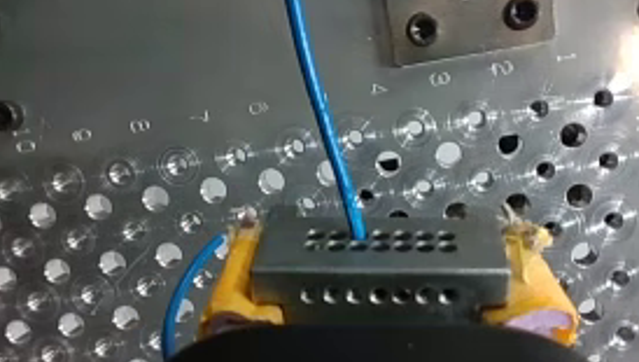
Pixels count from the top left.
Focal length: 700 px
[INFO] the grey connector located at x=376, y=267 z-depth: 11.8 centimetres
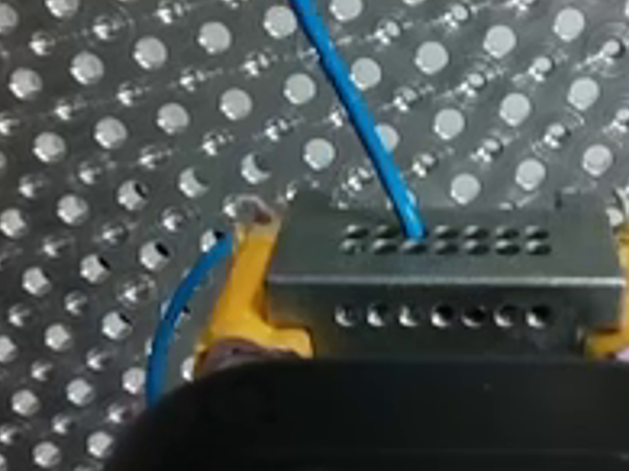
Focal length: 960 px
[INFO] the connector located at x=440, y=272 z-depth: 11.7 centimetres
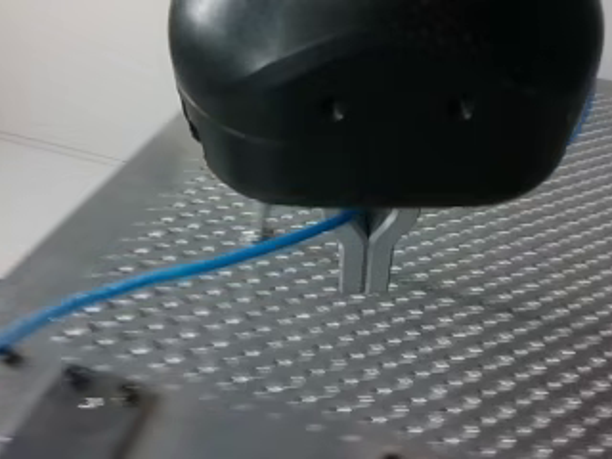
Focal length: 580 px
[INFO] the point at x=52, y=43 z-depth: 154.0 centimetres
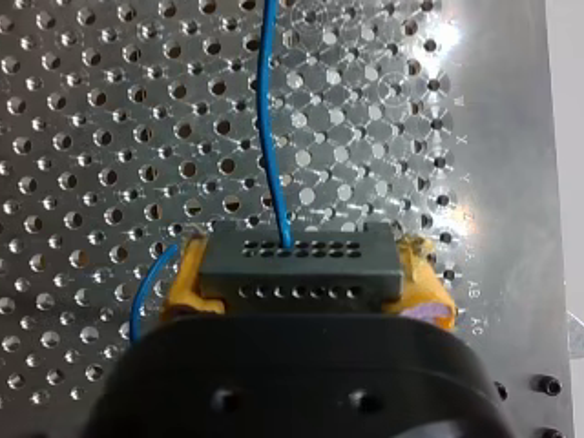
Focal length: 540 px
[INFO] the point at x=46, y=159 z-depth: 28.1 centimetres
